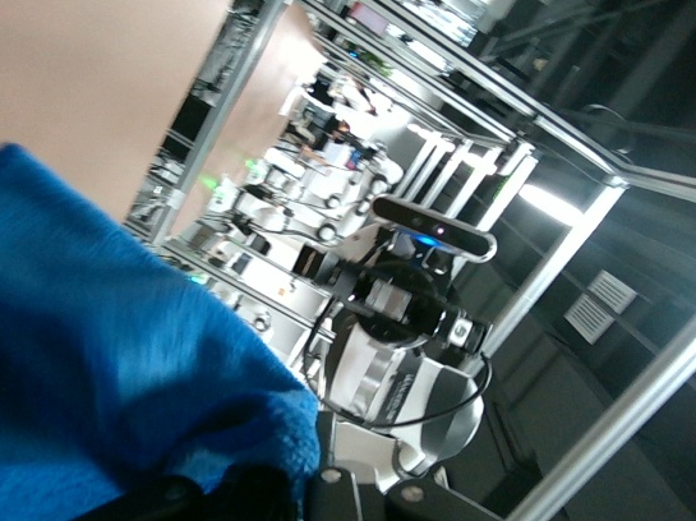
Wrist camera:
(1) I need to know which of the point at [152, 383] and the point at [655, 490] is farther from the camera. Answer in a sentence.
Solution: That would be the point at [655, 490].
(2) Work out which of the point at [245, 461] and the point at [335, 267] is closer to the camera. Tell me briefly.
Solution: the point at [245, 461]
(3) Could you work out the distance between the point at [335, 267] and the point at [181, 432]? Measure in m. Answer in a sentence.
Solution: It's about 0.212 meters.
